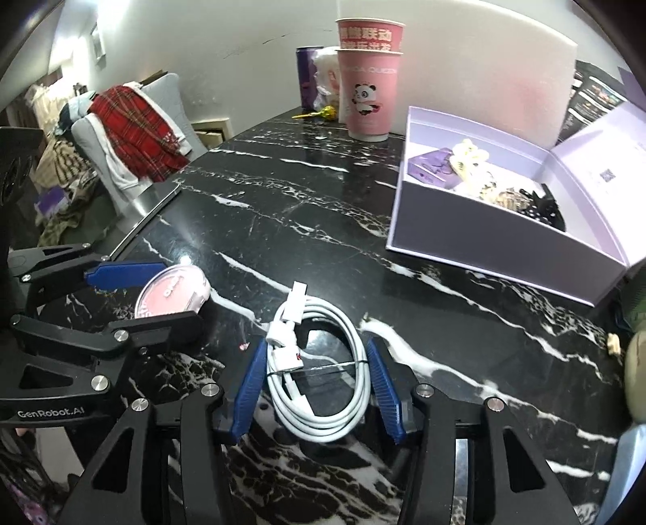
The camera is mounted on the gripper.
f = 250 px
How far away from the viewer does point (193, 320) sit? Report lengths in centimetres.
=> 11.8 centimetres
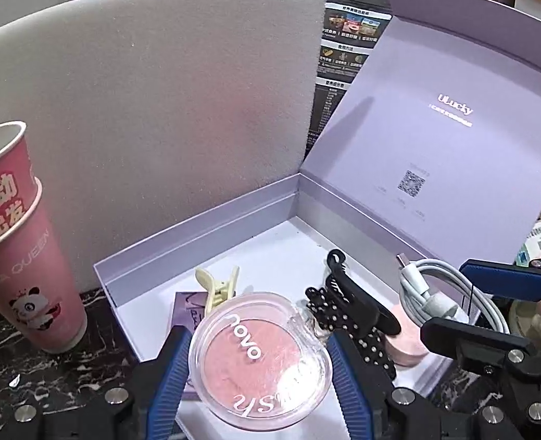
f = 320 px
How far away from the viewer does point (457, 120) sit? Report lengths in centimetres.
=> 24.5 centimetres
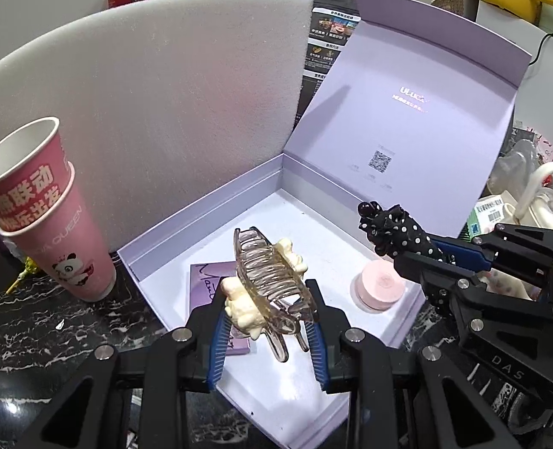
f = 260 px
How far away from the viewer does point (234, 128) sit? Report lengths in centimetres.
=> 25.0 centimetres
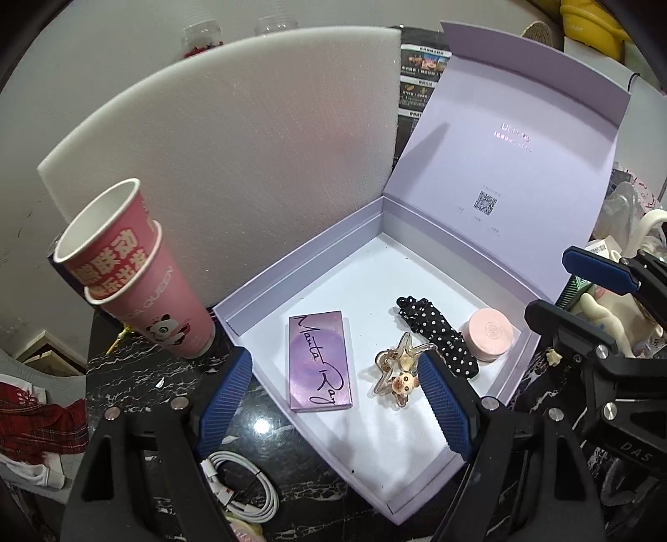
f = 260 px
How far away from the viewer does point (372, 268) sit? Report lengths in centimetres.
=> 28.9 centimetres
